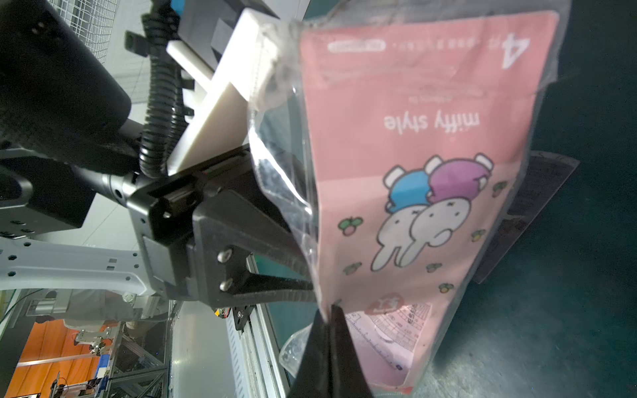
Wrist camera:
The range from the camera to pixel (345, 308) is 9 centimetres.
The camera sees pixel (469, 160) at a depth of 7 centimetres.
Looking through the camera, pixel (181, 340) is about 71 centimetres away.
